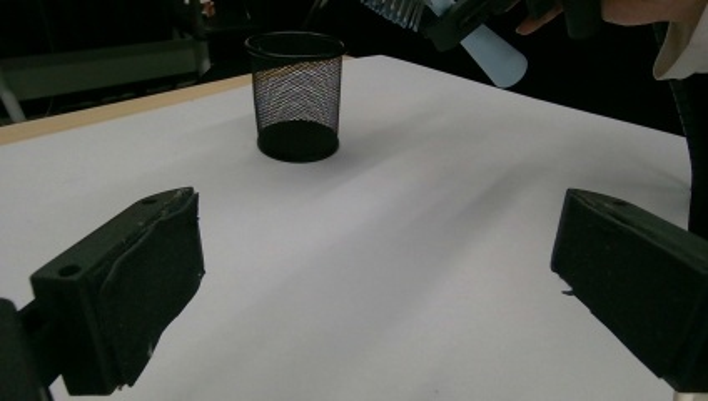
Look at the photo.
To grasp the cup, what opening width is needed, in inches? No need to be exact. 3 inches
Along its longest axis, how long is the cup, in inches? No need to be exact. 5 inches
